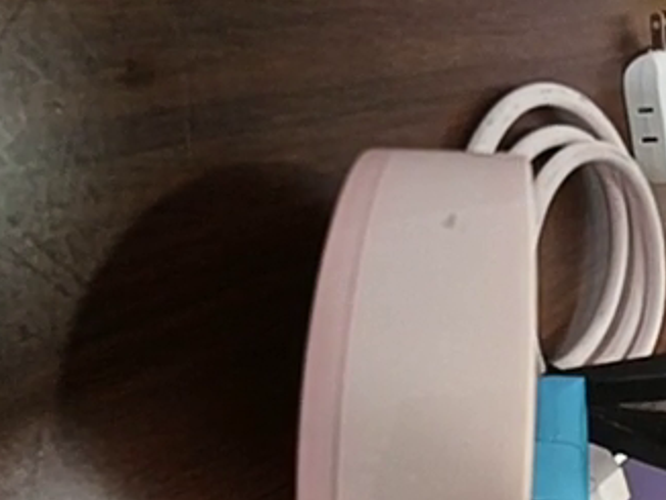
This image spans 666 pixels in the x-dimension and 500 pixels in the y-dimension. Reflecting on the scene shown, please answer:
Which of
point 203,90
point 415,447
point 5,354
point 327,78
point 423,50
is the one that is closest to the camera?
point 415,447

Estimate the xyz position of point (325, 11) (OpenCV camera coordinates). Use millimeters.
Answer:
(-2, -54, 150)

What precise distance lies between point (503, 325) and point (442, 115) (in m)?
0.112

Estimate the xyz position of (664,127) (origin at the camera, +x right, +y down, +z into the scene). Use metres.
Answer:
(0.135, -0.049, 0.253)

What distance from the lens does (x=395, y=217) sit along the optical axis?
3.51 inches

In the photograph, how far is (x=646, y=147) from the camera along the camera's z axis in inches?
10.28

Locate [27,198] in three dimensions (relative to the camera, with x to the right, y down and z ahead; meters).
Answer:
(-0.052, -0.008, 0.109)

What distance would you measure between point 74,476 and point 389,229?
0.251ft

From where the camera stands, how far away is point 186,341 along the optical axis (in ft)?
0.435

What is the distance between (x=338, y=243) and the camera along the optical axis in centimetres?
8.7

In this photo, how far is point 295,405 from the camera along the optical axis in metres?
0.152

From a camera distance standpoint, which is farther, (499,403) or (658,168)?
(658,168)

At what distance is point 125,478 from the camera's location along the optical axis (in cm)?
12.4

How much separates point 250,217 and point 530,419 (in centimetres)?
8.1

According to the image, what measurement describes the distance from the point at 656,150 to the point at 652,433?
0.135 metres

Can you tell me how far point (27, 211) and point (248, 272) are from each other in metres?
0.048

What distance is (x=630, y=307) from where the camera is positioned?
22.9 centimetres

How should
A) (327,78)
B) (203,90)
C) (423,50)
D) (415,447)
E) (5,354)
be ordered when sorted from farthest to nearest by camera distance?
(423,50) > (327,78) > (203,90) > (5,354) > (415,447)

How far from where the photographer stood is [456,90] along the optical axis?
18.4 centimetres

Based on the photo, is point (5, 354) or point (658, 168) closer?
point (5, 354)

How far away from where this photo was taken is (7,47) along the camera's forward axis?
104 mm

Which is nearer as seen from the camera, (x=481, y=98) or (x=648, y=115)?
(x=481, y=98)
